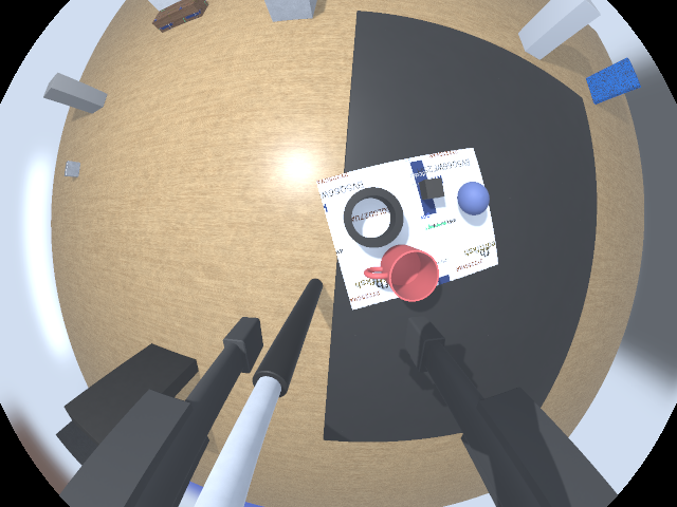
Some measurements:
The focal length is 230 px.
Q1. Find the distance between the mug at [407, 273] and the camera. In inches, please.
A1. Maybe 17.3 in.

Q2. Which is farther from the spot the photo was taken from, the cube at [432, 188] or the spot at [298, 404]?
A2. The spot at [298, 404] sits farther back.

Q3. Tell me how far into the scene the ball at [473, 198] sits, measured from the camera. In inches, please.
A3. I'd estimate 14.1 in.

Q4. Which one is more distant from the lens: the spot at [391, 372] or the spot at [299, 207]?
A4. The spot at [299, 207].

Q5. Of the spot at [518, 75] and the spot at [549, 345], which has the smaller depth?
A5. The spot at [518, 75] is the nearer one.

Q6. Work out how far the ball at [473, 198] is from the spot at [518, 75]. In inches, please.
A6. 18.8 in

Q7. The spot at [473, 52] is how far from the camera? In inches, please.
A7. Looks like 14.2 in.

